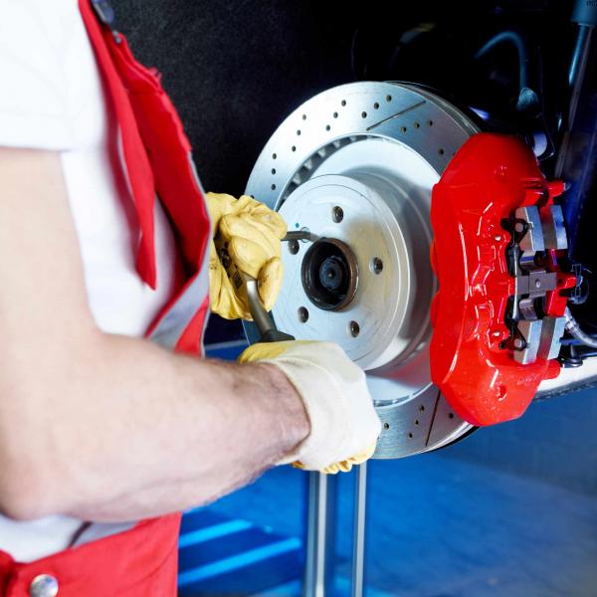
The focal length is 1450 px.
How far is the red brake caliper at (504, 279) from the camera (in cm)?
120.2
